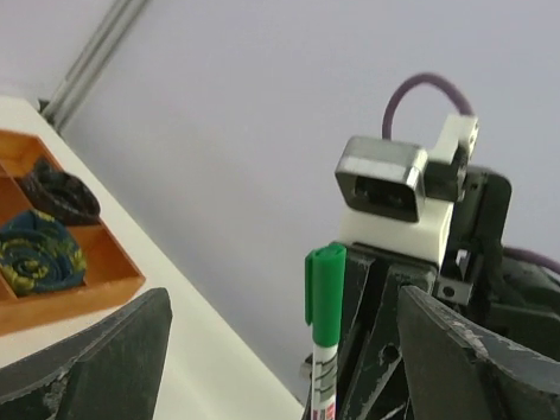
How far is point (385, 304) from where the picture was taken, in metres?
0.225 metres.
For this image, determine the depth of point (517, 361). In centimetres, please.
Roughly 8.3 centimetres.
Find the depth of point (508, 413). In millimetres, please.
I'd estimate 68 millimetres.
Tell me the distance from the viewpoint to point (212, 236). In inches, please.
Estimated at 30.6 inches.
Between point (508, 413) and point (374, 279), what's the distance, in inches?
I get 6.8 inches.
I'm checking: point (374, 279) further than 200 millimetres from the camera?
Yes.
